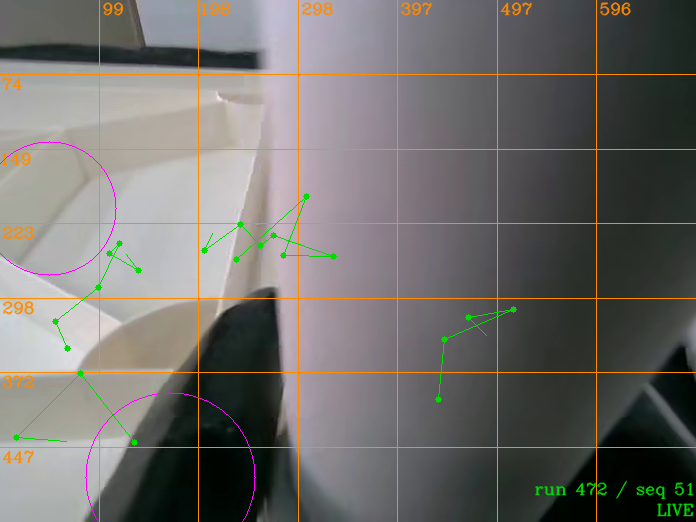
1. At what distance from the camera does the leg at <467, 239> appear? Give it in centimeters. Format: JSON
{"answer_cm": 4.4}
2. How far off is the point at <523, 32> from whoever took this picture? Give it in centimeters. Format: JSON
{"answer_cm": 3.7}
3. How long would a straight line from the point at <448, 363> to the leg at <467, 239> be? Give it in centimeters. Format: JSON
{"answer_cm": 1.6}
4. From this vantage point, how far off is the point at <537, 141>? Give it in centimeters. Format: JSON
{"answer_cm": 3.9}
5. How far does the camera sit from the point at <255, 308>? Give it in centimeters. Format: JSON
{"answer_cm": 7.8}
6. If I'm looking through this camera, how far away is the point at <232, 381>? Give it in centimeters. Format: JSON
{"answer_cm": 6.2}
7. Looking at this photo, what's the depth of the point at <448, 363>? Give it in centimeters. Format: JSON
{"answer_cm": 5.1}
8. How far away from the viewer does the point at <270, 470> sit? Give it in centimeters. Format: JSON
{"answer_cm": 6.5}
